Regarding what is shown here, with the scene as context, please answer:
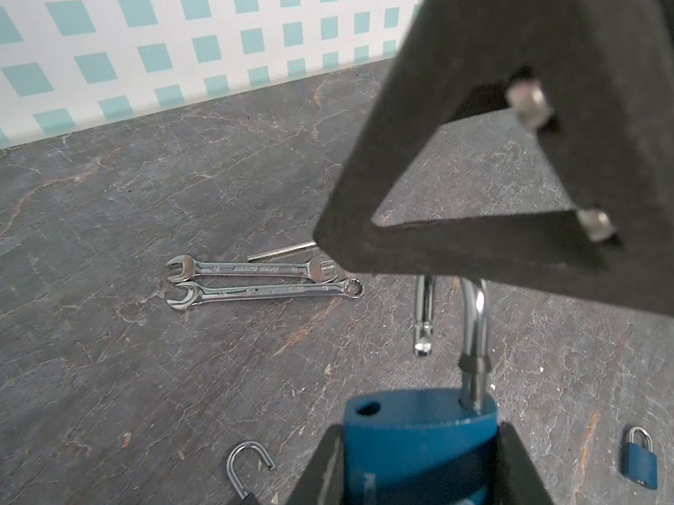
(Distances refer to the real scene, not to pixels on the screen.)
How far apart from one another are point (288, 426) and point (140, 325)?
14.8cm

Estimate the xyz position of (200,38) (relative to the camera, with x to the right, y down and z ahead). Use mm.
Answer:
(-166, -257, 503)

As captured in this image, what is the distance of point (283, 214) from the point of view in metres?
0.409

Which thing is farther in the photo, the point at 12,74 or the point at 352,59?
the point at 352,59

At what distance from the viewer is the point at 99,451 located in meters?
0.293

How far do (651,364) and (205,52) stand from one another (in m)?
0.629

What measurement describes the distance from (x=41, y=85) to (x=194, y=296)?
1.003ft

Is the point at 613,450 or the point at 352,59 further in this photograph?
the point at 352,59

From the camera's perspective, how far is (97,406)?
309mm

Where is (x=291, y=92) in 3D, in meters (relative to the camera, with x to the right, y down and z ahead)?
(-0.058, -0.212, 0.531)

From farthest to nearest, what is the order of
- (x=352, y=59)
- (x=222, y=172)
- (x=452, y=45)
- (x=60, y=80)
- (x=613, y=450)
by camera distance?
(x=352, y=59) > (x=60, y=80) > (x=222, y=172) > (x=613, y=450) > (x=452, y=45)

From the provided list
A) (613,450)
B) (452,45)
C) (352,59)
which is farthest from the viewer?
(352,59)

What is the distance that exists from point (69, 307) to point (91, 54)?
0.916ft

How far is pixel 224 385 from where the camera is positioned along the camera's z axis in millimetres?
313

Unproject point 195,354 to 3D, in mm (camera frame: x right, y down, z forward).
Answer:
(-108, 76, 328)

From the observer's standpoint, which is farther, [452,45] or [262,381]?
[262,381]

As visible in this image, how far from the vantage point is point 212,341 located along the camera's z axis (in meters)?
0.333

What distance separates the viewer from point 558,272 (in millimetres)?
59

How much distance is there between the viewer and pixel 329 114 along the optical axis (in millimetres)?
508

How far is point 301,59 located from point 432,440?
604 millimetres

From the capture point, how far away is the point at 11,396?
0.315 m

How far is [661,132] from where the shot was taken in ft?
0.110

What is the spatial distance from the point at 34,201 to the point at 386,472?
452 mm
